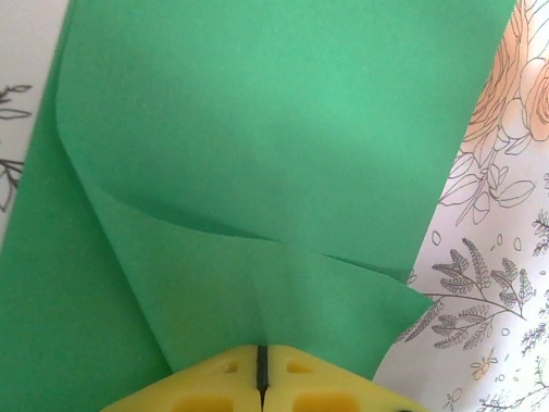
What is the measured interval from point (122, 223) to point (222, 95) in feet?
0.092

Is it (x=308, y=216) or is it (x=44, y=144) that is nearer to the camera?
(x=44, y=144)

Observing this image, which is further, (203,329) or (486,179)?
(486,179)

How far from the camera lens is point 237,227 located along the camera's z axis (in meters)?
0.084

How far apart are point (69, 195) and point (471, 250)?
0.381 ft

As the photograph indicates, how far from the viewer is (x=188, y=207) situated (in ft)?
0.251

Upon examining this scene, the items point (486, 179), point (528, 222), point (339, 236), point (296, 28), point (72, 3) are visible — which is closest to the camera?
point (72, 3)

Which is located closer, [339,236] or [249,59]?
[249,59]

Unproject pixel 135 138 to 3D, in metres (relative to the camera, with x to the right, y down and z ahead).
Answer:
(-0.023, -0.011, 0.068)

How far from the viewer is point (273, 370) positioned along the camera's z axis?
0.251 ft

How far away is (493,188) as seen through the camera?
130 mm

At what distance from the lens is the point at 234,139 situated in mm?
78

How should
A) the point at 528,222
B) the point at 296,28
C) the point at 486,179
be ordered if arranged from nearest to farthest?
the point at 296,28
the point at 486,179
the point at 528,222

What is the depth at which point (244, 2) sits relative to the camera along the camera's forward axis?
0.072 m

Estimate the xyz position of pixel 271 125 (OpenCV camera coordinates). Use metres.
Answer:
(-0.001, -0.015, 0.082)

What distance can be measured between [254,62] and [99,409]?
0.070 m

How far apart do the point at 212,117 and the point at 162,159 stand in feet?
0.038

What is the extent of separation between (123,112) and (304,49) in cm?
3.7

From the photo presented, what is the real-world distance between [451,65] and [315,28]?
0.140ft

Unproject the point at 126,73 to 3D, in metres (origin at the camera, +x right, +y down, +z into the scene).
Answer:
(-0.023, -0.020, 0.064)

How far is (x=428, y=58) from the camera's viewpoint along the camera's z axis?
0.328 feet

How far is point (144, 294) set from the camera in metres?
0.076

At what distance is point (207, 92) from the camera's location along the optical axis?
73 millimetres
